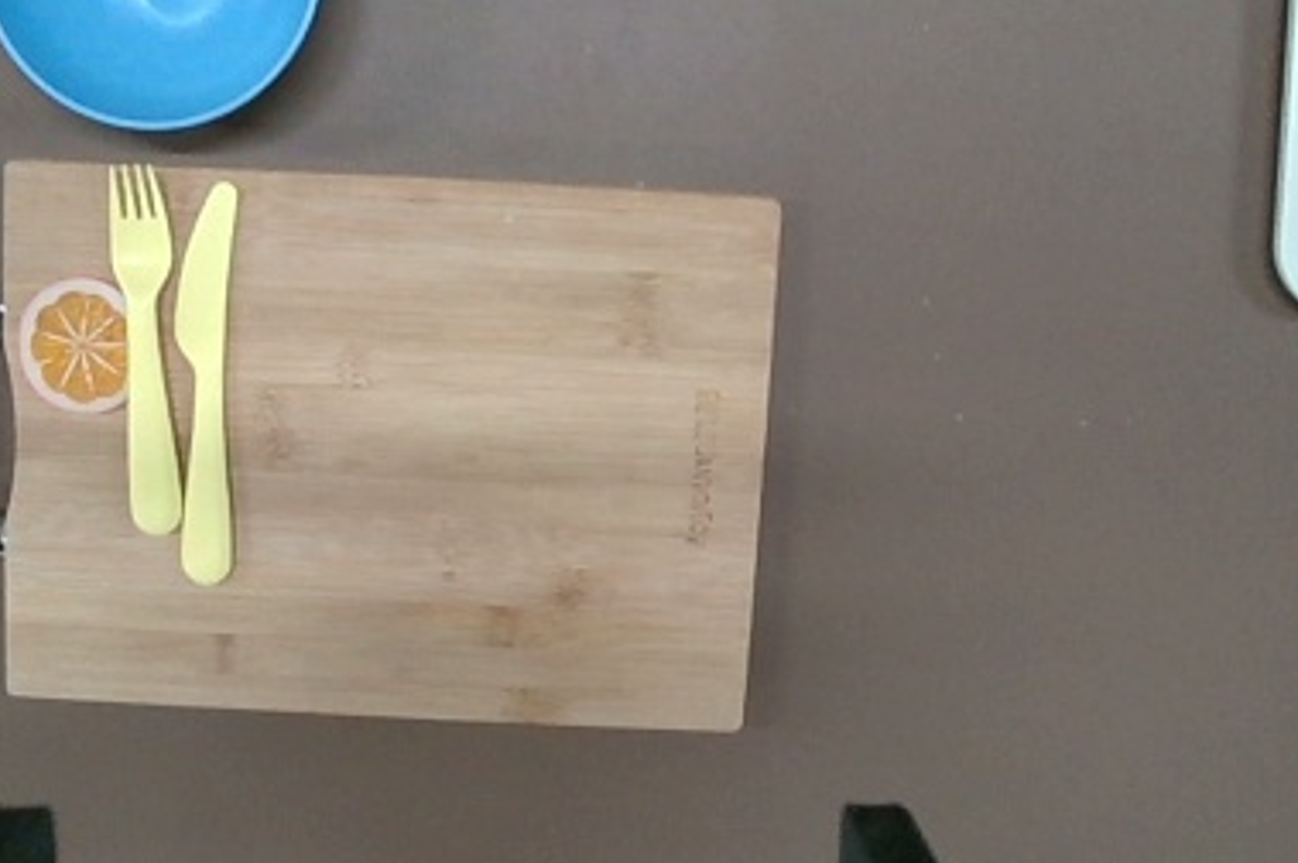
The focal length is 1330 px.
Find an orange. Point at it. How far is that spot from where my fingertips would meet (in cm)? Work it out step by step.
Where the fingertips would meet: at (451, 835), depth ≈ 16.4 cm
Orange: at (80, 316), depth ≈ 56.3 cm
Ahead = object depth − fingertip depth = 56.3 − 16.4 = 39.9 cm
Right of the fingertips ≈ -18.3 cm
Down from the fingertips ≈ -6.9 cm
Total distance = √(ahead² + right² + down²) = √(39.9² + (-18.3)² + (-6.9)²) = 44.4 cm
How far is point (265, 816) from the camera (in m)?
0.610
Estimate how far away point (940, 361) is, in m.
0.586
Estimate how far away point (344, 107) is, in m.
0.570
